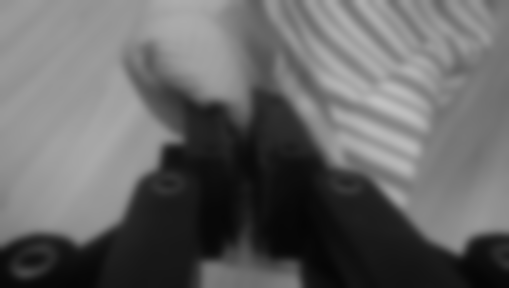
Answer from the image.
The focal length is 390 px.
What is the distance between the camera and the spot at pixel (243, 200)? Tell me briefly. Roughly 0.099 m from the viewpoint.
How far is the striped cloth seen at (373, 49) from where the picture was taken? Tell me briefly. Maybe 0.134 m.
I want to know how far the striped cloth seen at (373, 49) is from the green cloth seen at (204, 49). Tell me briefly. Close to 0.065 m.
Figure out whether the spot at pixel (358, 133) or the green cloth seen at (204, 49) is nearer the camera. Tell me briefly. I'd say the green cloth seen at (204, 49).
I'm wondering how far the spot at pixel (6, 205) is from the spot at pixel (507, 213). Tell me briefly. Just about 0.297 m.
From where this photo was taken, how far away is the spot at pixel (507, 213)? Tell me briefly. The camera is 0.238 m from the spot at pixel (507, 213).
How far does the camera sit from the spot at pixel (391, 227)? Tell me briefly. It's about 0.065 m away.
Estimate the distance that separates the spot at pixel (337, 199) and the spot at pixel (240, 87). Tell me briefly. They're about 0.041 m apart.
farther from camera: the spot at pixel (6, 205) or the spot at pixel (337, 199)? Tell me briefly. My answer is the spot at pixel (6, 205).
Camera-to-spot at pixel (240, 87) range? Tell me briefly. Around 0.099 m.
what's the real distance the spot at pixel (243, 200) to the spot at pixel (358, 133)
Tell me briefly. It comes to 0.045 m.
